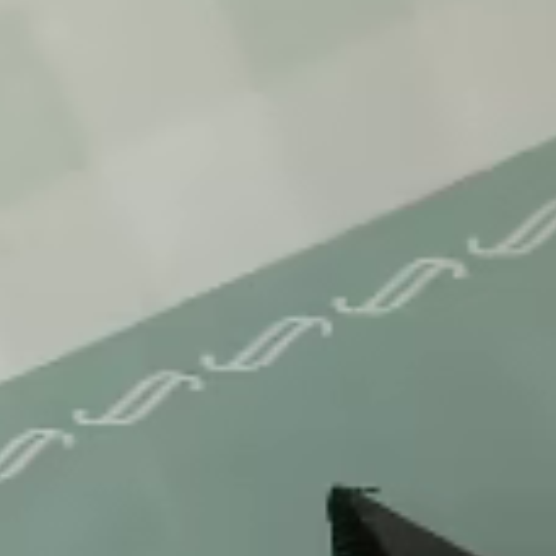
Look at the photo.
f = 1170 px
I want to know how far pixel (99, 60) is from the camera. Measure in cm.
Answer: Roughly 25.6 cm from the viewpoint.
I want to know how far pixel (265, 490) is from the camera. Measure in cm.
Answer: Roughly 29.1 cm from the viewpoint.
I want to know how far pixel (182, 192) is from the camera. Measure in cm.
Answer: Roughly 26.7 cm from the viewpoint.
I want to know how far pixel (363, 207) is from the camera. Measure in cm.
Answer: Roughly 27.6 cm from the viewpoint.
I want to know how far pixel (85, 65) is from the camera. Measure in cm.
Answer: Roughly 25.6 cm from the viewpoint.
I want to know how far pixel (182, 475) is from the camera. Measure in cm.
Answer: Roughly 28.6 cm from the viewpoint.
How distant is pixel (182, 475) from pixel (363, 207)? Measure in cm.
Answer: Just about 7.8 cm.
